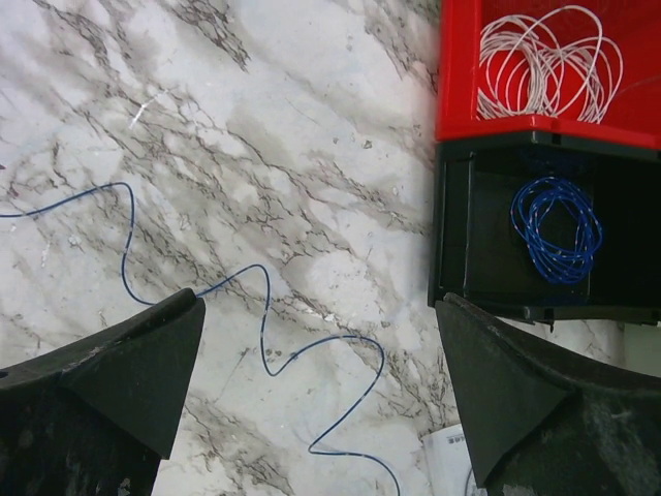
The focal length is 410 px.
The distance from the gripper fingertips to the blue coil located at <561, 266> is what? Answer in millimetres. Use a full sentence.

The blue coil located at <561, 266> sits 271 mm from the gripper's fingertips.

